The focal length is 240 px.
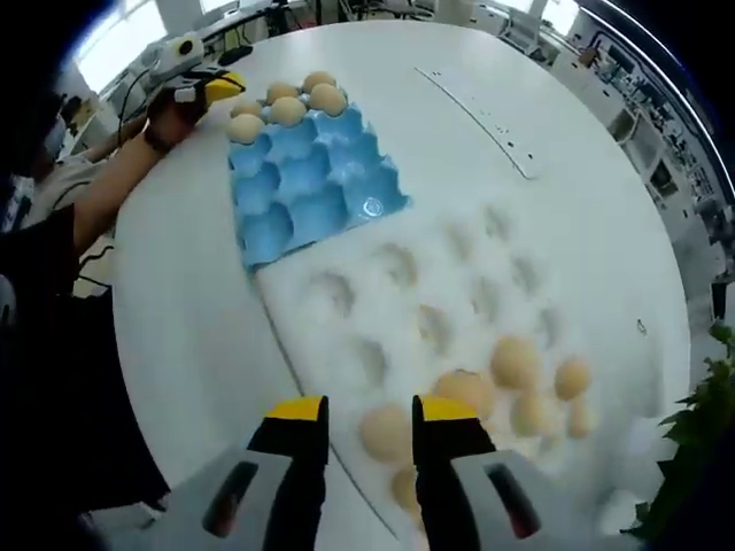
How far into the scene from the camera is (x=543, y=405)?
0.14 meters

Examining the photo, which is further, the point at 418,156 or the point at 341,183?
the point at 418,156

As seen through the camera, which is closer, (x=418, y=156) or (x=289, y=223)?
(x=289, y=223)

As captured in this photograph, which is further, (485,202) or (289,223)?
(485,202)

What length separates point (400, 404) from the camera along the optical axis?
14.8cm

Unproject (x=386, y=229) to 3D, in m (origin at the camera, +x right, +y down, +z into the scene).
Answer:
(0.012, -0.042, 0.181)

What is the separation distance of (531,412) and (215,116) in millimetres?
548

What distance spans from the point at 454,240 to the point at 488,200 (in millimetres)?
76

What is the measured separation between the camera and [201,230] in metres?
0.21

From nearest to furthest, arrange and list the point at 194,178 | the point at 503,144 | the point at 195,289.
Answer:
the point at 195,289 → the point at 194,178 → the point at 503,144

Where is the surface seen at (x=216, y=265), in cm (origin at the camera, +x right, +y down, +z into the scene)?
(-14.9, -1.7, 19.9)

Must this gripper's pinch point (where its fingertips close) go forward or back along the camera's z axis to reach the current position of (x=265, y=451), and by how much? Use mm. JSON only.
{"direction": "back", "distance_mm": 67}

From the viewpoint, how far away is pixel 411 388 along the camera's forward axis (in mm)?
151

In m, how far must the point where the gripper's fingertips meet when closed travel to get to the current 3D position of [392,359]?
0.03

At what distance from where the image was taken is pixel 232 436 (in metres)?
0.16

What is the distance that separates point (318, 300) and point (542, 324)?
186 millimetres

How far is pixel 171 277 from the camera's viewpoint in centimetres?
19.5

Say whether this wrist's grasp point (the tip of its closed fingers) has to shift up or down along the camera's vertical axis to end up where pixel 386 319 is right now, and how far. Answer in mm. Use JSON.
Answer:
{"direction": "up", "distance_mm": 31}

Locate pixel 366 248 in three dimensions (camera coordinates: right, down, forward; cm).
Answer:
(-0.3, -2.6, 17.7)

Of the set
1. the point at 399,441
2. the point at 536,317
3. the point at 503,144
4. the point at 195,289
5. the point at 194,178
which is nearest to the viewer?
the point at 399,441

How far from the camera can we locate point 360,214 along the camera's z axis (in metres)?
0.18

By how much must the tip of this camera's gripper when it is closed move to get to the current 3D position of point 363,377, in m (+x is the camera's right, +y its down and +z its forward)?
(-0.016, 0.007, 0.025)

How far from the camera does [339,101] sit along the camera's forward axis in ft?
0.69

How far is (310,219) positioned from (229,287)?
0.323ft

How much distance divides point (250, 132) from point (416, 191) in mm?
187

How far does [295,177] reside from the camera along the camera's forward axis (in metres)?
0.19

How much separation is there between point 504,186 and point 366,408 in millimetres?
266
